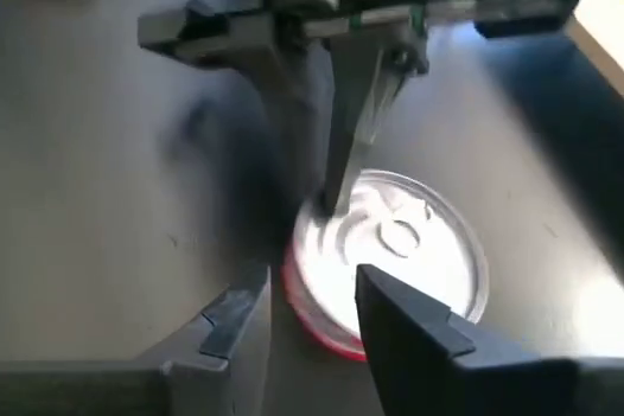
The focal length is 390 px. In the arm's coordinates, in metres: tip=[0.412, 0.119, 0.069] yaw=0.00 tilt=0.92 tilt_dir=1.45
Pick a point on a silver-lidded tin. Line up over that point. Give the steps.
Silver-lidded tin: at (402, 232)
Spot straight below the gripper: (282, 341)
Gap right in the image ≈ 0.054 m
Gap up in the image ≈ 0.046 m
Image right, in the arm's axes = (cos(yaw), sin(yaw)) = (cos(0.00), sin(0.00)) = (1.000, 0.000)
Image up, in the arm's axes = (-sin(yaw), cos(yaw)) = (0.000, 1.000)
Move = gap right × image right + gap up × image up = 0.054 × (1.000, 0.000) + 0.046 × (0.000, 1.000) = (0.054, 0.046) m
New position = tip + move = (0.412, 0.119) + (0.054, 0.046) = (0.466, 0.165) m
Distance to move = √(0.054² + 0.046²) = 0.071 m
Already lined up (within 0.02 m)? 0.071 ≥ 0.02, so no
